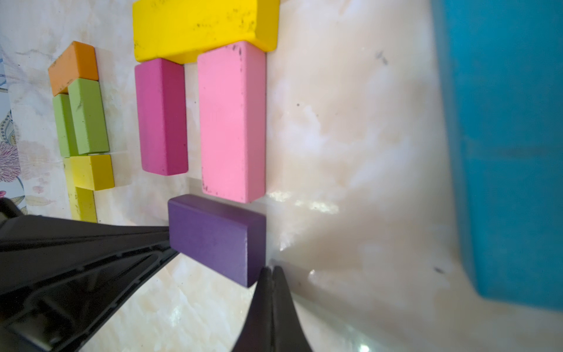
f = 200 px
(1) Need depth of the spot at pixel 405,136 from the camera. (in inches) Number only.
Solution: 2.6
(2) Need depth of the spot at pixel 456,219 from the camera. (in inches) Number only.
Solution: 2.4
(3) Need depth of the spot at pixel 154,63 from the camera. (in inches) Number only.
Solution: 4.2
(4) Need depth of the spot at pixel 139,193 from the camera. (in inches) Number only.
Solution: 6.5
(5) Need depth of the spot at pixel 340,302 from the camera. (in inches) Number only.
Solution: 3.3
